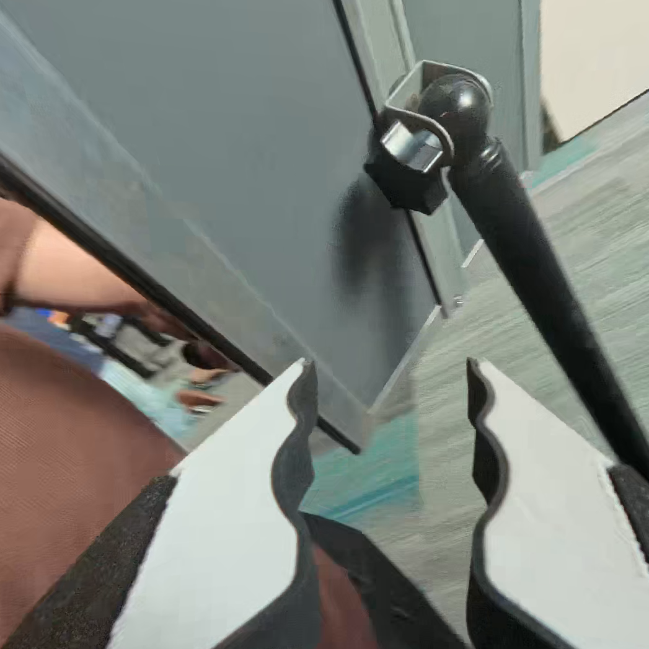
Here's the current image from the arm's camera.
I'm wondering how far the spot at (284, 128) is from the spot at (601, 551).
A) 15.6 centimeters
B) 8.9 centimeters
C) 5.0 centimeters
A
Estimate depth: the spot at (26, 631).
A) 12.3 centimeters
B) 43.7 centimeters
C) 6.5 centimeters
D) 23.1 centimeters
C
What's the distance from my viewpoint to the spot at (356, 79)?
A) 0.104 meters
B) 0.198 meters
B
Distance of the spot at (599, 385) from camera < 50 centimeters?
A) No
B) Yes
B
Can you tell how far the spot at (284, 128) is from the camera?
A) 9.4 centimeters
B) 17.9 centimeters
B
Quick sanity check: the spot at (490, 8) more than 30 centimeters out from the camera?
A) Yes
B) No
B
